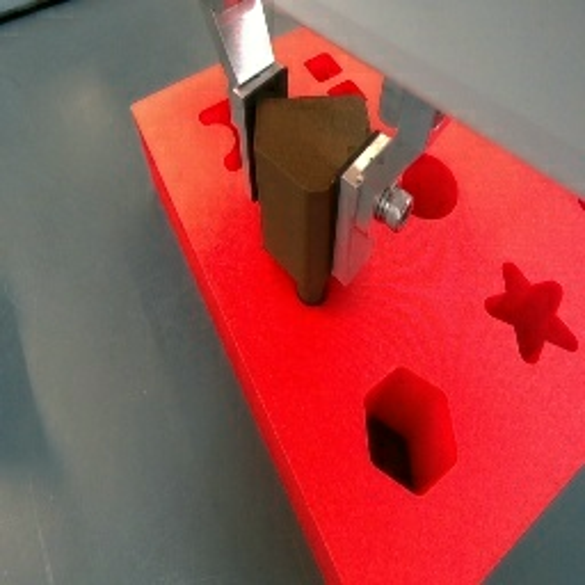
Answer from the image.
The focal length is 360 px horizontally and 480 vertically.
The camera sees the hexagon @ (x=407, y=430) at a depth of 17.2 centimeters.
The z-distance from the camera to the spot at pixel (x=348, y=234) is 11.8 centimeters.
The spot at pixel (x=323, y=170) lies at roughly 11.2 centimeters from the camera.
The distance from the camera to the spot at pixel (x=101, y=469) comes out to 17.3 centimeters.
Seen from the camera, the spot at pixel (x=195, y=218) lies at a depth of 17.1 centimeters.
Measured point to point, the spot at pixel (x=373, y=538) and the spot at pixel (x=90, y=145) are 26.6 centimeters apart.
